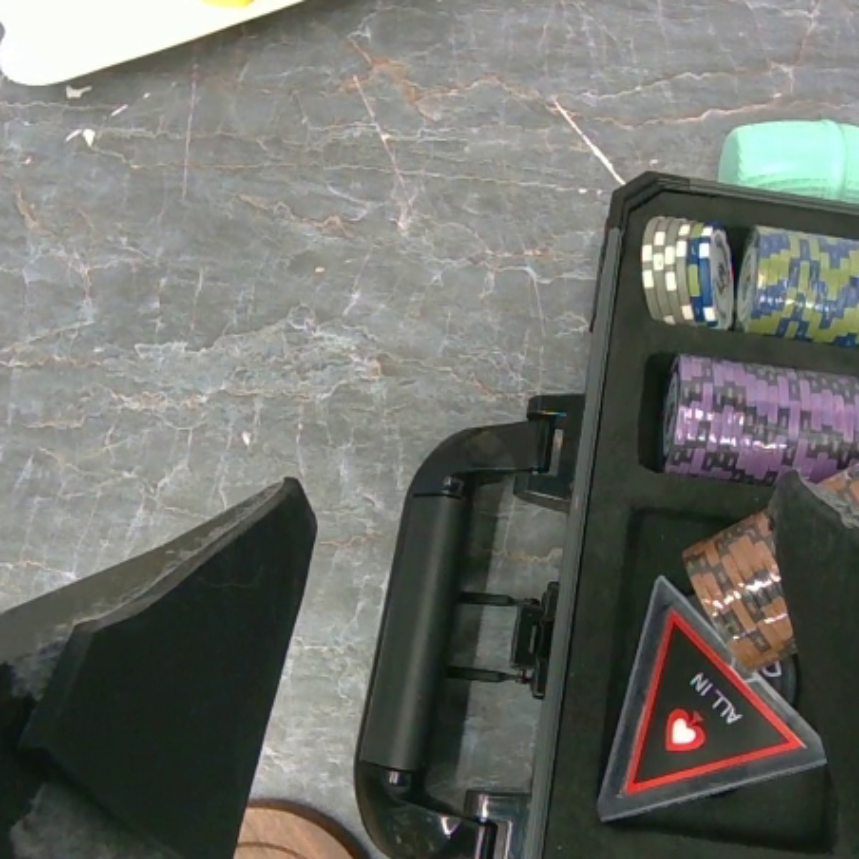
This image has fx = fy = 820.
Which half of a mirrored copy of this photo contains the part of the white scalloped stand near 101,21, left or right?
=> right
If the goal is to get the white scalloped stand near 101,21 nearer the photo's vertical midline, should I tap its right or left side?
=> left
